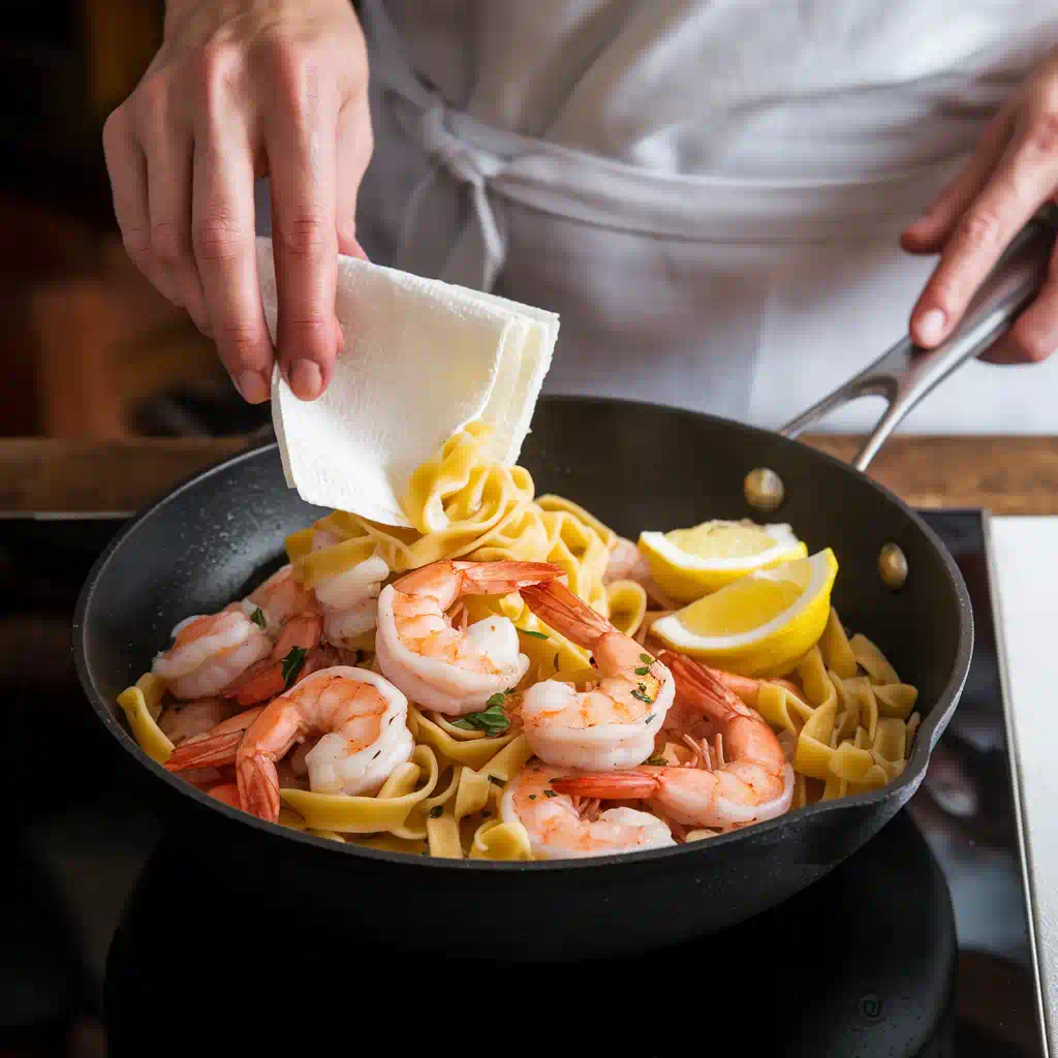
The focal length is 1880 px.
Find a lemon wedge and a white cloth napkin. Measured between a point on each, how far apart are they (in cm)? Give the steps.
Lemon wedge: pixel (756, 618), depth ≈ 60.6 cm
White cloth napkin: pixel (405, 383), depth ≈ 58.7 cm
Gap across the image ≈ 13.4 cm
Depth gap = 60.6 - 58.7 = 1.9 cm
Distance = √(gap across the image² + depth gap²) = √(13.4² + 1.9²) = 13.5 cm
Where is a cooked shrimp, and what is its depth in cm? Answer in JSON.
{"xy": [716, 768], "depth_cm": 55.1}
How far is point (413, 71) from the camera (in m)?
0.769
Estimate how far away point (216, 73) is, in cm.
55.6
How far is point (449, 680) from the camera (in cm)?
53.4
